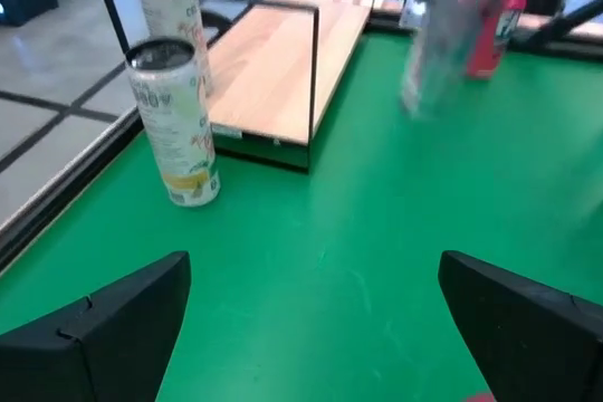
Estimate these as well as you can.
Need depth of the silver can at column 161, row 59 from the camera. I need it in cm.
Roughly 27.8cm from the viewpoint.

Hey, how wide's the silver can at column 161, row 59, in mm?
Approximately 52mm.

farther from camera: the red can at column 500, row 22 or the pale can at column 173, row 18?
I think the red can.

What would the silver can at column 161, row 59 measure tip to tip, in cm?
I'd put the silver can at column 161, row 59 at 15.6cm.

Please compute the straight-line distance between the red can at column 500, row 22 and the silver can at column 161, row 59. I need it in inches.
Approximately 18.0in.

